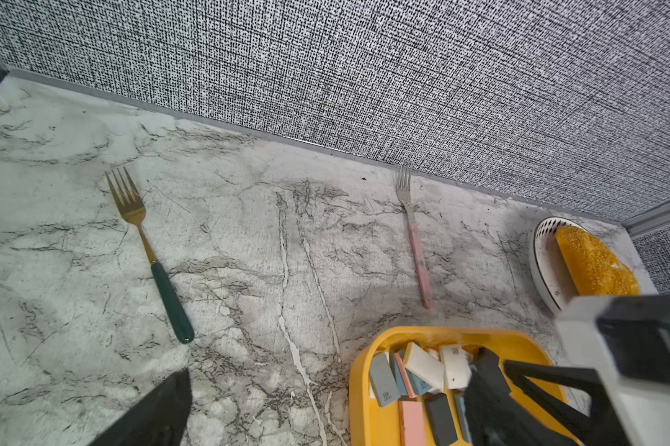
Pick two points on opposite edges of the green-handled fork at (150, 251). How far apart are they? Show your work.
Physical span ≈ 20.2 cm
Edges: (115, 169), (189, 342)
Span in pixels = √((189 − 115)² + (342 − 169)²) = 188 px
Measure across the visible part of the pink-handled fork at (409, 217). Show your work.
Physical span ≈ 21.0 cm
Edges: (401, 166), (424, 307)
Span in pixels = √((424 − 401)² + (307 − 166)²) = 143 px
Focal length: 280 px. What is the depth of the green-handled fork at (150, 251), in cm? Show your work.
Distance from the camera = focal length × physical span / span in pixels = 280 × 20.2 / 188 = 30.1 cm
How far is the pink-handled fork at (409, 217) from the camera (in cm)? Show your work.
Distance from the camera = focal length × physical span / span in pixels = 280 × 21.0 / 143 = 41.1 cm
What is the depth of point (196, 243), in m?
0.31
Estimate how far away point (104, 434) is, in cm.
6.7
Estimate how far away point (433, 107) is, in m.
0.41
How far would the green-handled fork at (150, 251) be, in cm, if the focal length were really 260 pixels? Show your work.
Distance from the camera = focal length × physical span / span in pixels = 260 × 20.2 / 188 = 27.9 cm
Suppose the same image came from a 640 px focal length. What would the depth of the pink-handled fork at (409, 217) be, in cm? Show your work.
Distance from the camera = focal length × physical span / span in pixels = 640 × 21.0 / 143 = 94.0 cm
